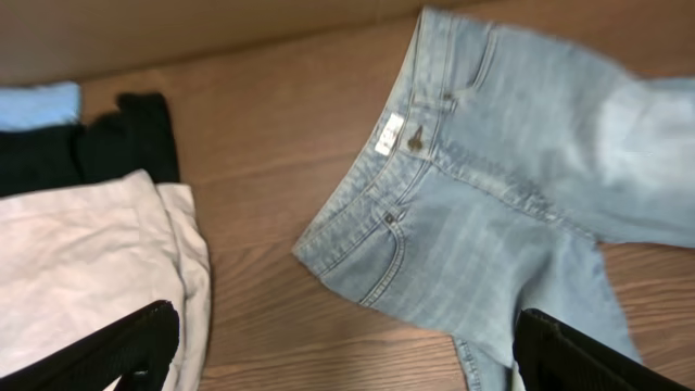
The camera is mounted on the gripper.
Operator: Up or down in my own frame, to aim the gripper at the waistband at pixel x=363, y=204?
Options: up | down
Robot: down
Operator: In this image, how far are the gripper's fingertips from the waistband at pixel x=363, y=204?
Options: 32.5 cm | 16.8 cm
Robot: 32.5 cm
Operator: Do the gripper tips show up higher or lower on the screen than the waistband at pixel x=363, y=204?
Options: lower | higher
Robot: lower
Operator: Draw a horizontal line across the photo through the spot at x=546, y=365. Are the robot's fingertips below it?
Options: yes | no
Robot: no
